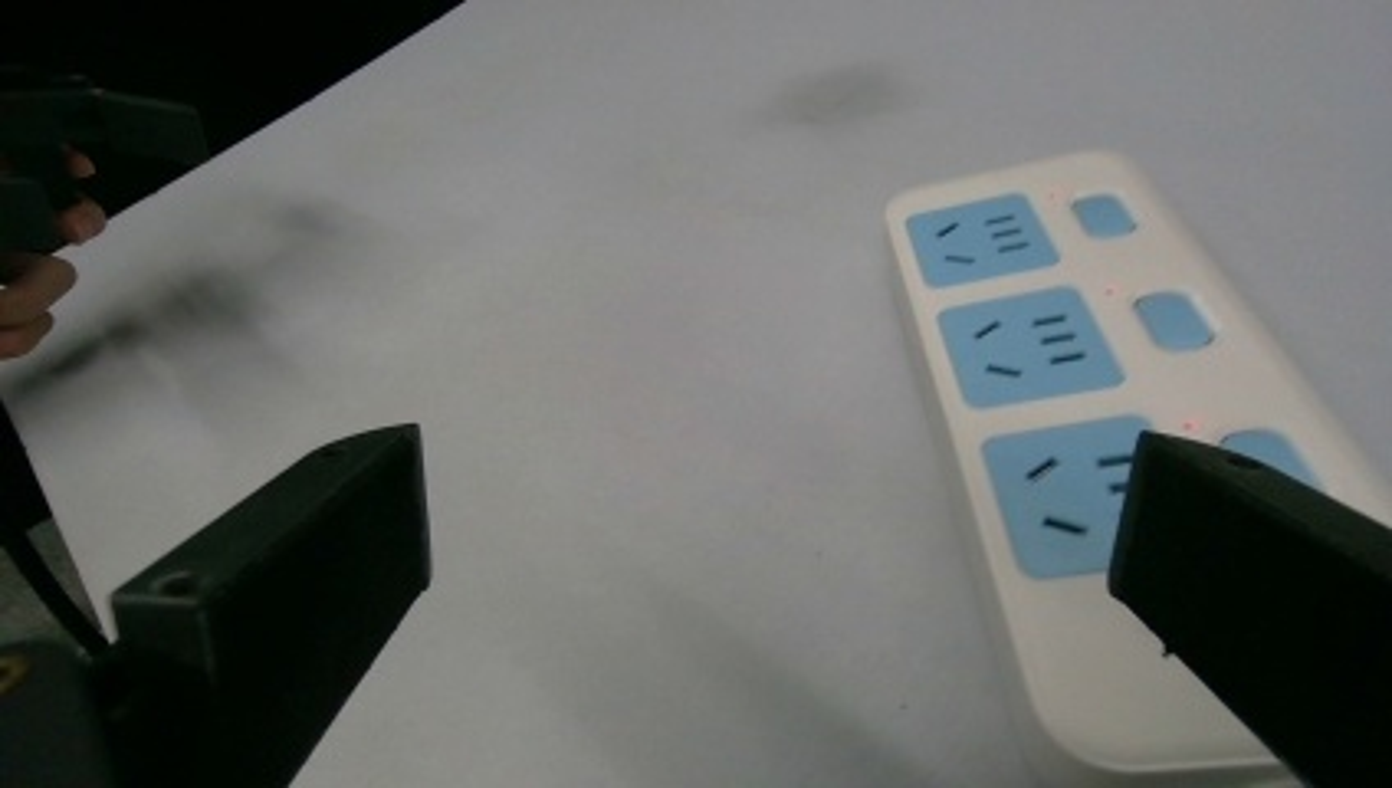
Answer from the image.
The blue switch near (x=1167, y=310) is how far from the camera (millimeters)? 164 millimeters.
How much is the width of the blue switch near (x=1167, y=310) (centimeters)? 1.2 centimeters.
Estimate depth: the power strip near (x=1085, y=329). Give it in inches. 6.6 inches.
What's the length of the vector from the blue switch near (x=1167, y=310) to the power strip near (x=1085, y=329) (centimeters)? 1.8 centimeters.
